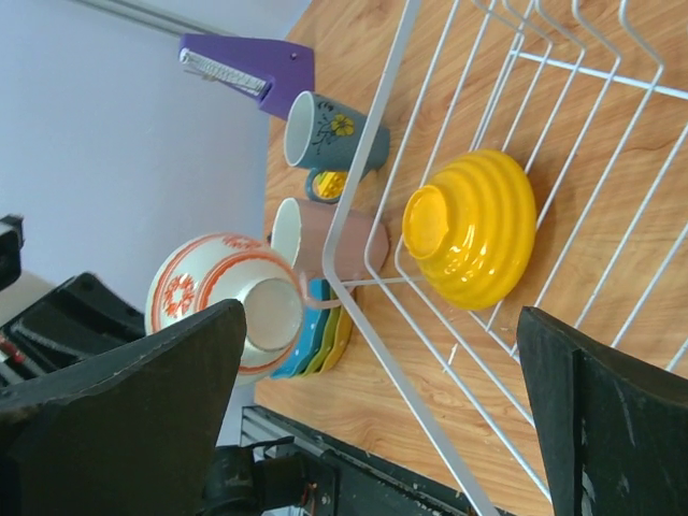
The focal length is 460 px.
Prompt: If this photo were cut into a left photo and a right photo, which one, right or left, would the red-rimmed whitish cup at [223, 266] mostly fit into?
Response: left

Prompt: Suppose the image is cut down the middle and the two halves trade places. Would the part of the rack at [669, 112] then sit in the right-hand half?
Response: no

